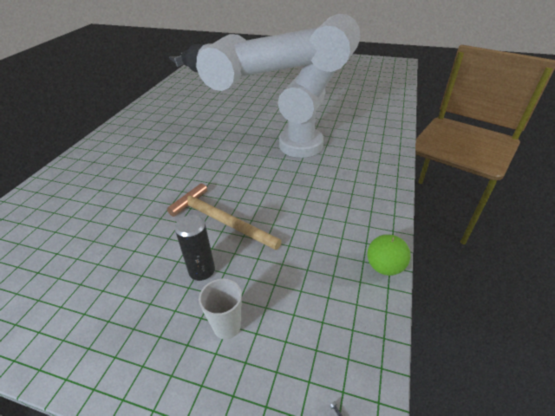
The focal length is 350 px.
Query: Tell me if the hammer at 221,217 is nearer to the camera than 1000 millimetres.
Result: Yes.
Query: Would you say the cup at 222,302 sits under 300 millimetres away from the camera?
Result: No.
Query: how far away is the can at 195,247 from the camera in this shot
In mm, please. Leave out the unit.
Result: 616
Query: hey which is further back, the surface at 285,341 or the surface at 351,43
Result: surface at 351,43
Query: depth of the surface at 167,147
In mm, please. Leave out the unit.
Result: 1054
